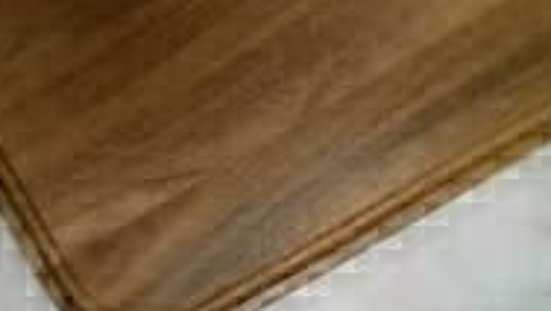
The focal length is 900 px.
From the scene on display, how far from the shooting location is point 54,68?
417 millimetres

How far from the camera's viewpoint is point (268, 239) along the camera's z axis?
41.7 cm

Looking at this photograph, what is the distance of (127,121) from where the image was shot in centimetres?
41.7

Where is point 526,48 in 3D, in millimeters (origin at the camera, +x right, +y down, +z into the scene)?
(114, -49, 432)

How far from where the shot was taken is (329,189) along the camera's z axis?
0.421m

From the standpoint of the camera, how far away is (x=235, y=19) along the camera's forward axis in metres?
0.423

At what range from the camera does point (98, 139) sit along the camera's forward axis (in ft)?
1.365

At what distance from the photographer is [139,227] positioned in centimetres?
41.4

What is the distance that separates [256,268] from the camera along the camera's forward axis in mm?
416

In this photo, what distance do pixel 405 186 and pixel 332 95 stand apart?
0.174 feet

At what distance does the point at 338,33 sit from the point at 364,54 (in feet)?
0.051

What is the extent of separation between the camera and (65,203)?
413 millimetres

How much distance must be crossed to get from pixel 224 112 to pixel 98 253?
87 millimetres

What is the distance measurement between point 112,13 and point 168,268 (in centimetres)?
12.2

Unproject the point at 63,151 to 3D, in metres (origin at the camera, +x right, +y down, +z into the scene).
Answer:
(-0.099, -0.002, 0.415)

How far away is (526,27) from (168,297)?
0.206 meters

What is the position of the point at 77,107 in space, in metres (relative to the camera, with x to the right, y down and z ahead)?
(-0.093, -0.023, 0.416)

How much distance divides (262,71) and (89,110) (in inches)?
3.27
